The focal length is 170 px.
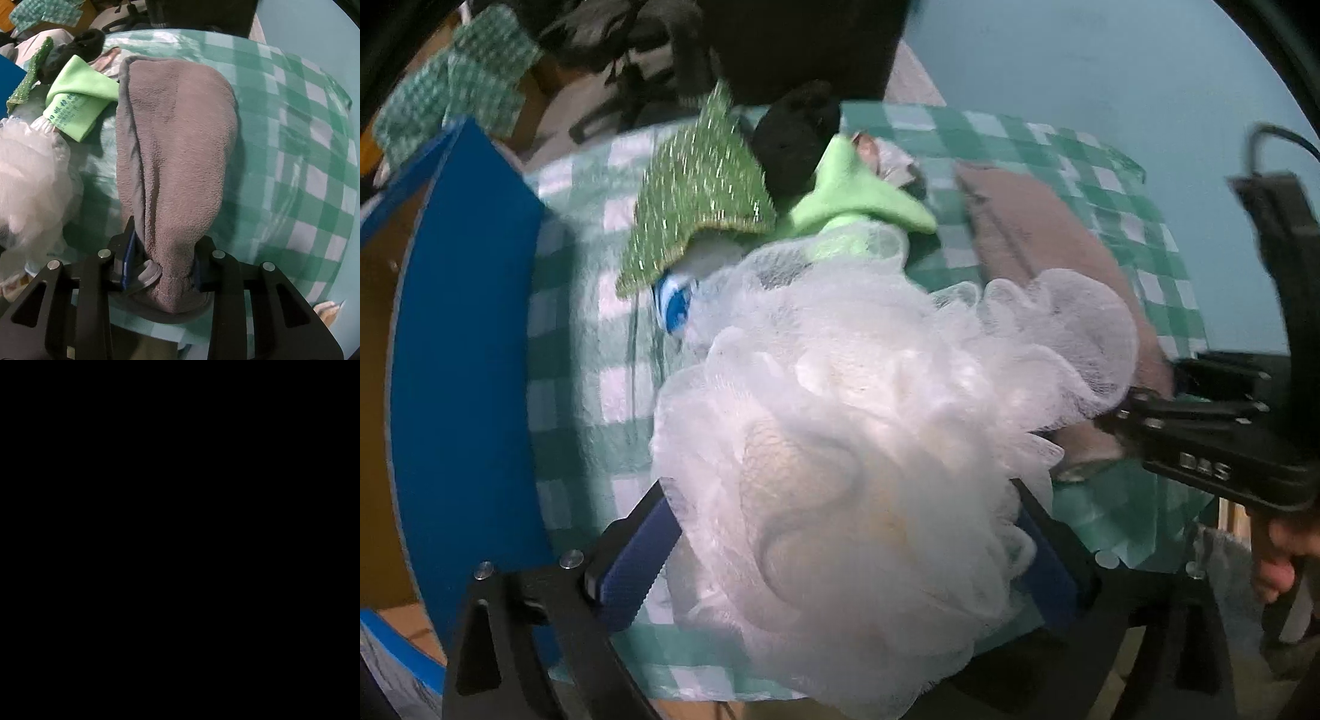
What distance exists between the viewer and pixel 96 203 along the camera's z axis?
15.7 centimetres

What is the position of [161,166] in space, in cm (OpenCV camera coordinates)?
(-1.2, -0.9, 11.2)

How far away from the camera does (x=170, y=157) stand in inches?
4.36

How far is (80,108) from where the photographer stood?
13.2 centimetres

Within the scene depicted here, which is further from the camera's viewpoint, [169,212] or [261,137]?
[261,137]

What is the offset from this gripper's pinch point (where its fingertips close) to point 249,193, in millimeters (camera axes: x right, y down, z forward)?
(76, -24, 18)

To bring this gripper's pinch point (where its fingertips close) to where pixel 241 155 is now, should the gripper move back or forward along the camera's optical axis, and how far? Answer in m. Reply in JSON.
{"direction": "forward", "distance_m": 0.021}

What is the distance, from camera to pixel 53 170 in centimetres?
11.6

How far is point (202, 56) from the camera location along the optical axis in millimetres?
159

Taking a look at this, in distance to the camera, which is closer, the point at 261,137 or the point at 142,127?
the point at 142,127

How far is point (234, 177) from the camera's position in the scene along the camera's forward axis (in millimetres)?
149

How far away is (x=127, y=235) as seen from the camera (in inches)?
3.56

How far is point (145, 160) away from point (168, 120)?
36 millimetres

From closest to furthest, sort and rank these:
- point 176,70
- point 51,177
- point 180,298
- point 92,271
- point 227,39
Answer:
point 92,271
point 180,298
point 51,177
point 176,70
point 227,39

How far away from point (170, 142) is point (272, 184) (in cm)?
10.3

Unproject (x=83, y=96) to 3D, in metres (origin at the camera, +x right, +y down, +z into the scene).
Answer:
(-0.091, -0.082, 0.132)

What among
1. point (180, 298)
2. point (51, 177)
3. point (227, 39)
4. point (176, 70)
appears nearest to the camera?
point (180, 298)

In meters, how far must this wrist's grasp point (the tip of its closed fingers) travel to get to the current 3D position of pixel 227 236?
0.061

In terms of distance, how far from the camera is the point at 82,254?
0.154 m

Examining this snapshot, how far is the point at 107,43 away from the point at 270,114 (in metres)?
0.235

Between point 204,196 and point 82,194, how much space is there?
0.129 meters

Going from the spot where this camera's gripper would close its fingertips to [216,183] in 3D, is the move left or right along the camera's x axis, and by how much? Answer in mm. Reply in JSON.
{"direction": "right", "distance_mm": 34}

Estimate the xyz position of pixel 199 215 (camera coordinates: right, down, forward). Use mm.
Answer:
(11, 19, 89)

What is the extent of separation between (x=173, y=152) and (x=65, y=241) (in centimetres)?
16.0

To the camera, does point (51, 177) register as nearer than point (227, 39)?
Yes

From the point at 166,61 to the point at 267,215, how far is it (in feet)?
0.595

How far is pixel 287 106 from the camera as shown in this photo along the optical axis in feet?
0.486
